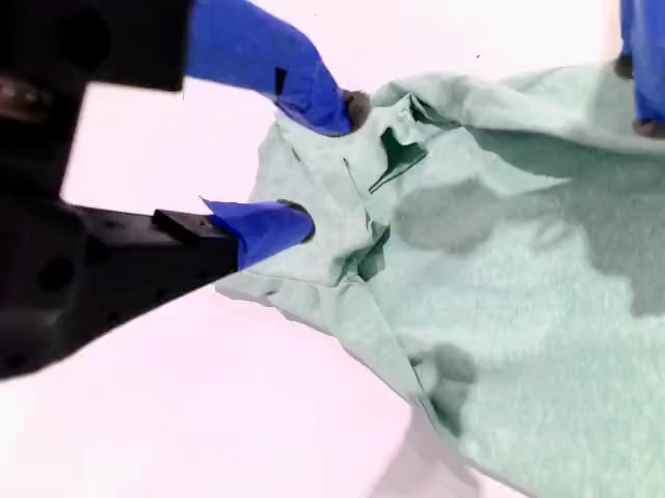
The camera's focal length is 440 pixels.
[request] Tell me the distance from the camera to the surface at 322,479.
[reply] approximately 19.6 centimeters
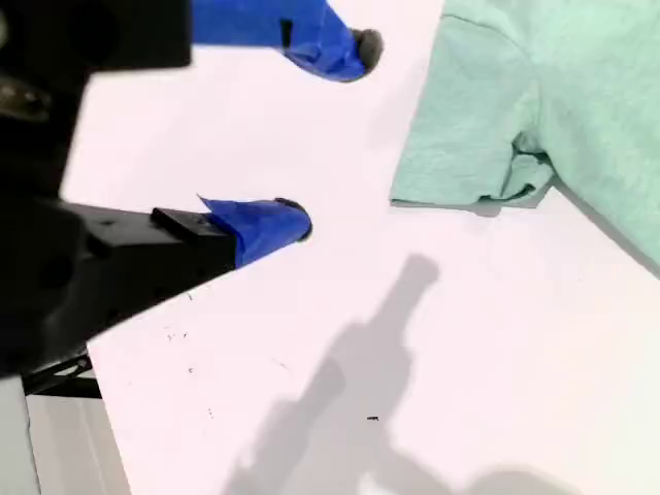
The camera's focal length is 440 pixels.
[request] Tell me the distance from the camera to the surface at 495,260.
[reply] approximately 15.7 centimeters
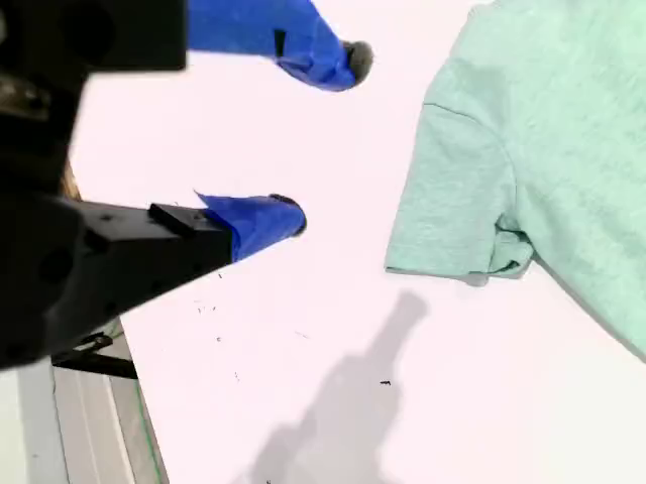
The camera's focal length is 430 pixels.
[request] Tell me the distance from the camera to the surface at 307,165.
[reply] approximately 25.9 centimeters
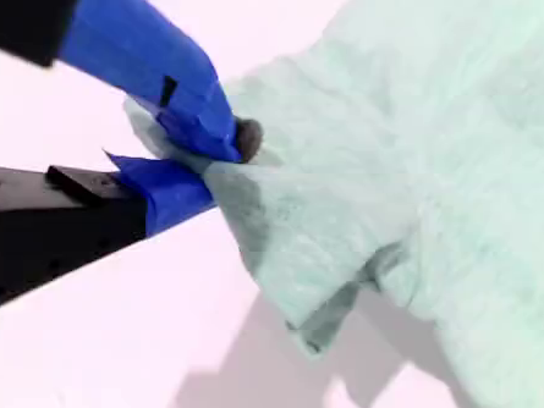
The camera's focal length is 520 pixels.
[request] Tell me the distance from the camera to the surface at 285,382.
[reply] approximately 16.9 centimeters
